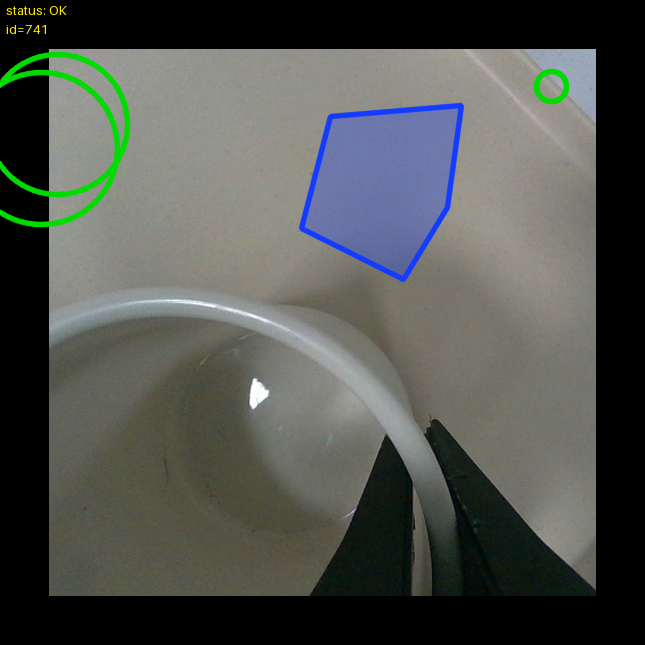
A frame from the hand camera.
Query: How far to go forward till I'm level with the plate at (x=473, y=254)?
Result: 91 mm
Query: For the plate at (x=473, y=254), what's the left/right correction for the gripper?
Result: 36 mm right
